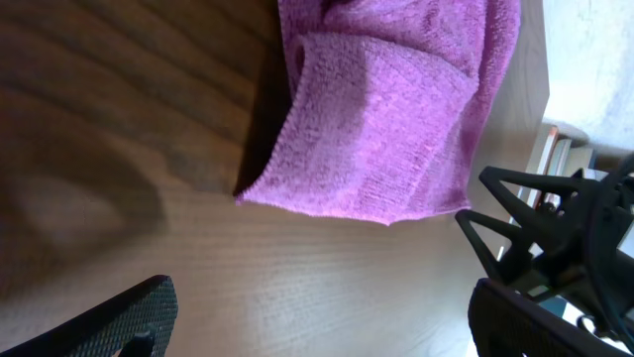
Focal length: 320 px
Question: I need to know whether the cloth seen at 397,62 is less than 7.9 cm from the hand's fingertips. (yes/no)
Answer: no

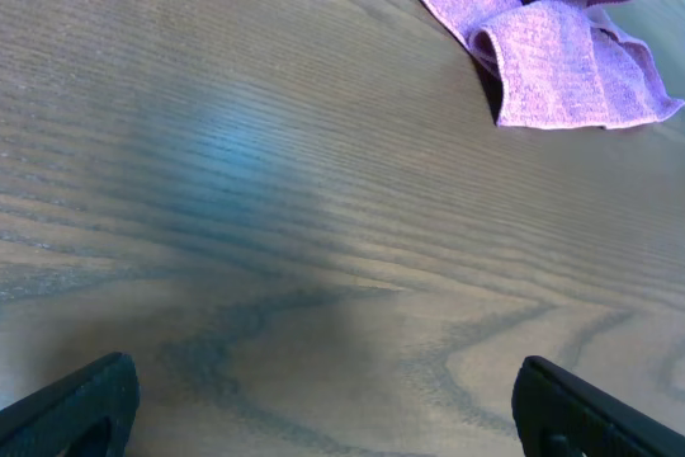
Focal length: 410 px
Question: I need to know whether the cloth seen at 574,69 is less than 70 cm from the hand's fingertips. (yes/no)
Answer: yes

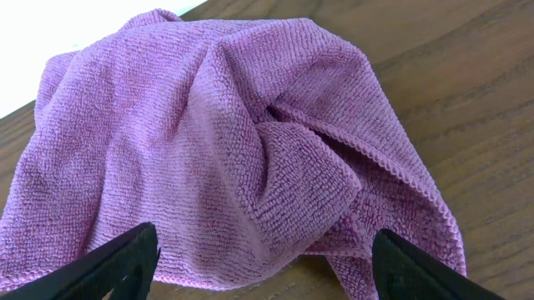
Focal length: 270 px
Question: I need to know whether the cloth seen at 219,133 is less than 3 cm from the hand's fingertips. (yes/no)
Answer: no

